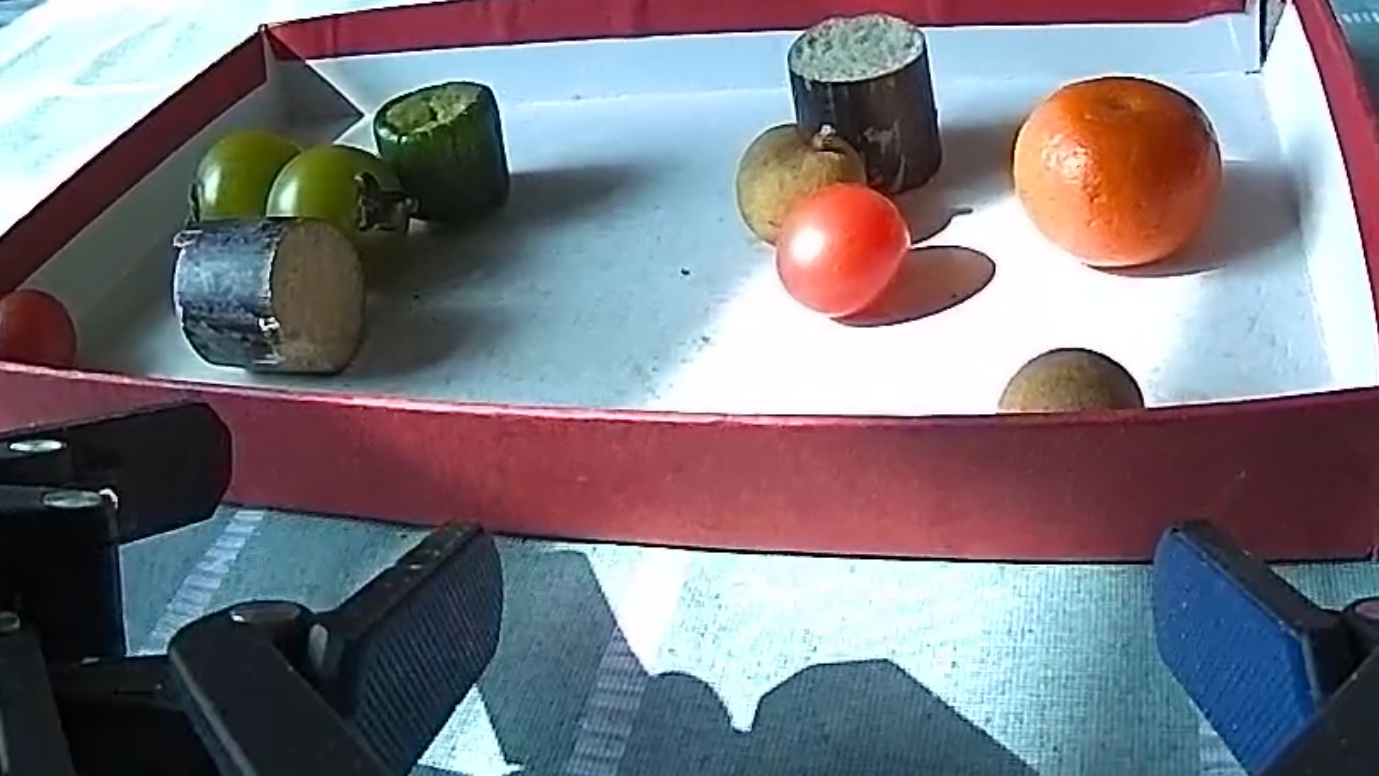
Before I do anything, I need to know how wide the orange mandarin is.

0.044 m

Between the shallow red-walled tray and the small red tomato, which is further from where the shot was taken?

the small red tomato

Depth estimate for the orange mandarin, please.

0.254 m

